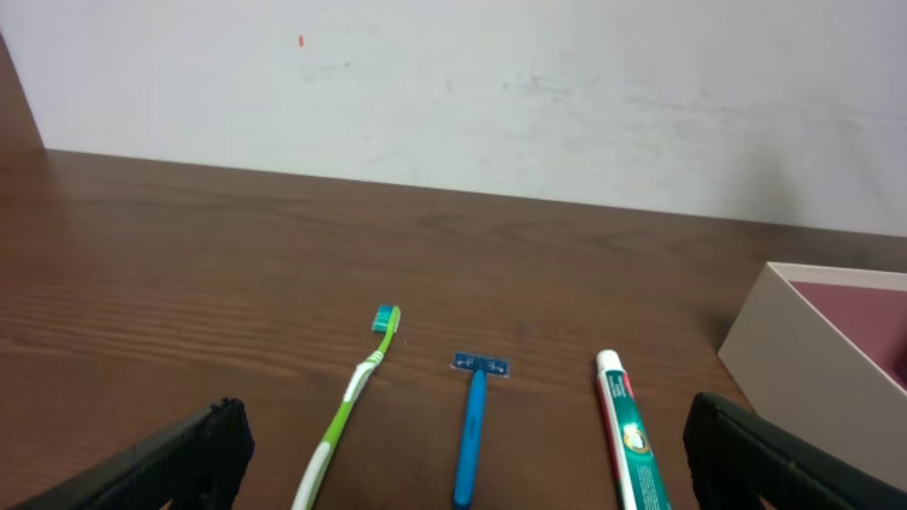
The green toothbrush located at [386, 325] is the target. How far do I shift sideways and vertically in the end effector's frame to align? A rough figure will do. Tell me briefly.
Shift 0.06 metres left and 0.13 metres down.
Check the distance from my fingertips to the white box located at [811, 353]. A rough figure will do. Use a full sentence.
The gap between the jaw tips and the white box located at [811, 353] is about 0.29 metres.
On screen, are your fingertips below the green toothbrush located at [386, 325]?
Yes.
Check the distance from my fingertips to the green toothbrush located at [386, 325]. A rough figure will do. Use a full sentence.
The gap between the jaw tips and the green toothbrush located at [386, 325] is about 0.27 metres.
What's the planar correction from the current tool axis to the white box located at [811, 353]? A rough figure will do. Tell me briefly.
Move 0.22 metres right and 0.11 metres down.
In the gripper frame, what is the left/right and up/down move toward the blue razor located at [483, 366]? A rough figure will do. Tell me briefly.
You'd move 0.02 metres right and 0.14 metres down.
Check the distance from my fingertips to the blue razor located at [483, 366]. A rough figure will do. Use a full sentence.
The gap between the jaw tips and the blue razor located at [483, 366] is about 0.24 metres.
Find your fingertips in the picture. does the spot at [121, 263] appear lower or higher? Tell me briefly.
In the picture, the spot at [121, 263] appears higher than the fingertips.
